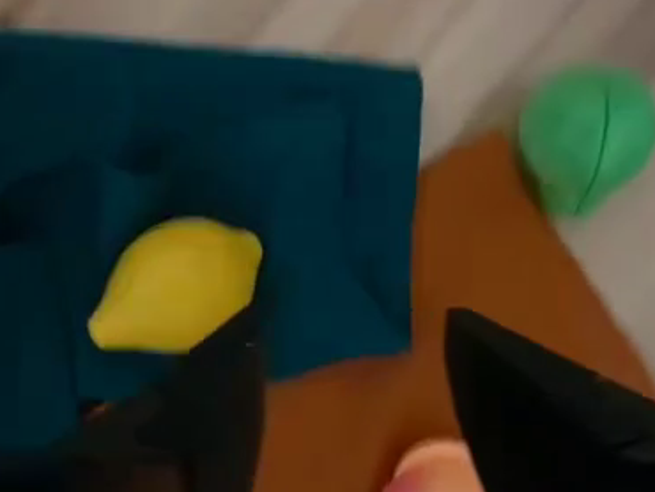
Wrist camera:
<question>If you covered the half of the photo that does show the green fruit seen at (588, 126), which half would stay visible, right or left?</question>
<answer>Left.</answer>
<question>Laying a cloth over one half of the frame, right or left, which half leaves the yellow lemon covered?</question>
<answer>Left.</answer>
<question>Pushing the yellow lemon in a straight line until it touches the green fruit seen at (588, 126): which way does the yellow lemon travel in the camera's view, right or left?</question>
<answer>Right.</answer>
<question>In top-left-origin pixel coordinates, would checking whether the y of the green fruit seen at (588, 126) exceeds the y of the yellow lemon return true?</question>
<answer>No.</answer>
